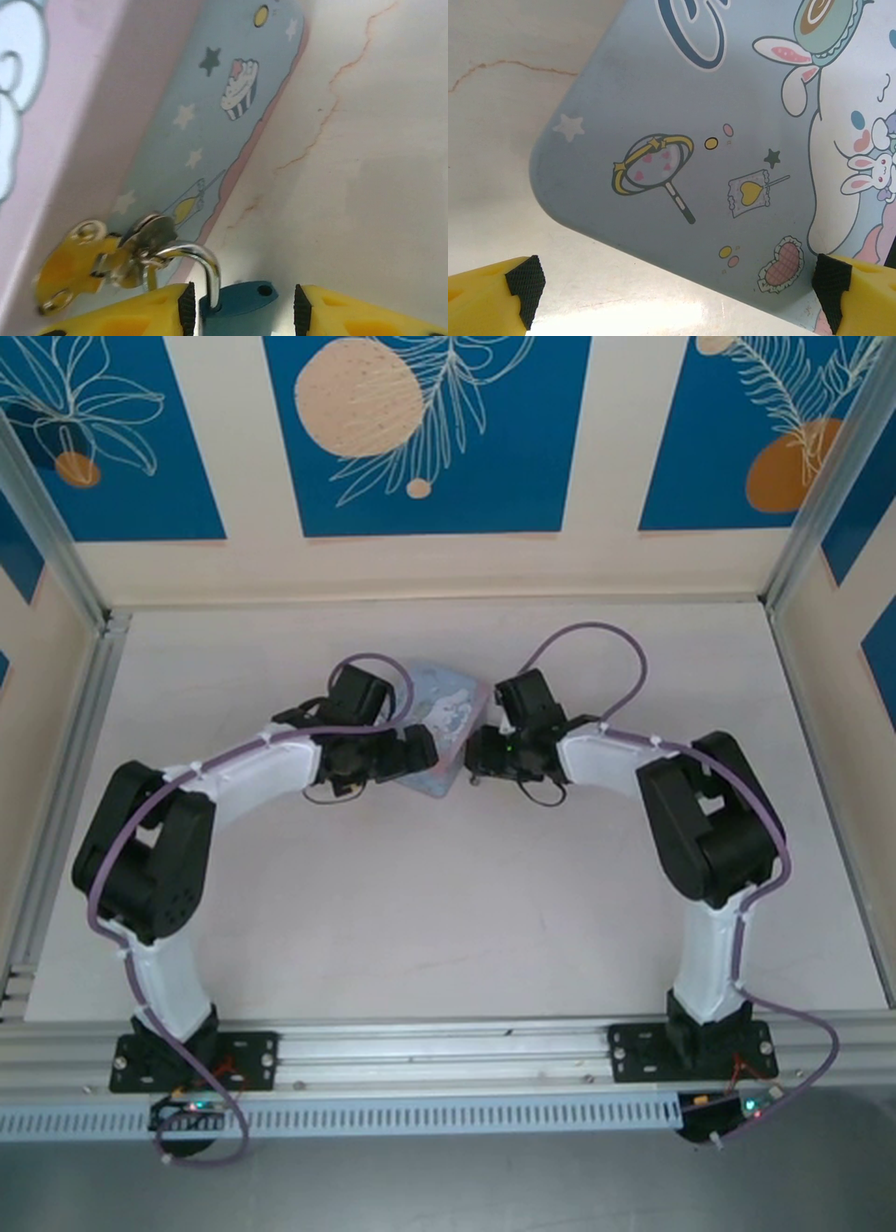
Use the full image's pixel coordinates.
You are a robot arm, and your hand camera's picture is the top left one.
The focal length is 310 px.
(1) What side-to-side motion aligns the claw with the shackle @ x=201, y=258?
Solution: 1.2 centimetres to the left
(2) Report the shackle @ x=201, y=258's offset above or below the gripper's aim line in the end effector's frame.
Solution: 1.5 centimetres up
